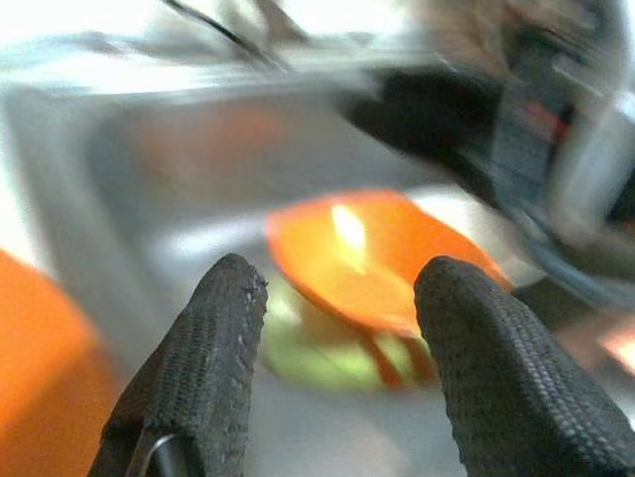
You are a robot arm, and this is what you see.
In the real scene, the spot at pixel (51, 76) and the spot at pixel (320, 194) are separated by 29.7 cm, point to point.
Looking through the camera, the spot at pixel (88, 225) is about 25.3 cm away.
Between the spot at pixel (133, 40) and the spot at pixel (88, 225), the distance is 29.5 cm.
